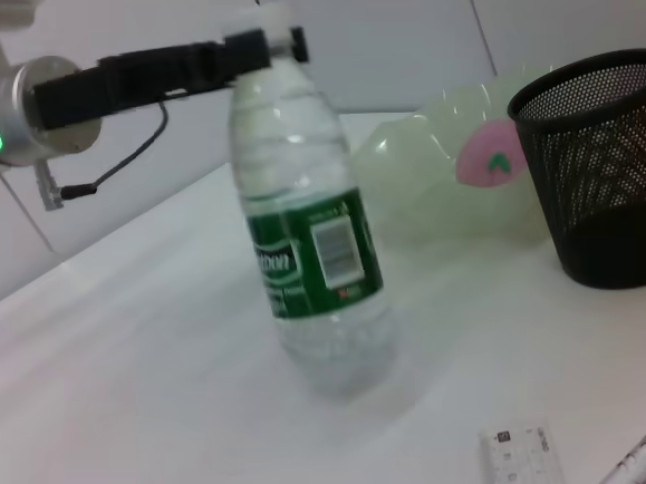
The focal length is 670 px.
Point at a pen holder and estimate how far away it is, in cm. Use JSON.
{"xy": [599, 124], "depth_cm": 32.1}
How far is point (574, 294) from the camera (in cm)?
37.7
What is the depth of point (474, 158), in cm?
49.4
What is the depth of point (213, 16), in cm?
93.2
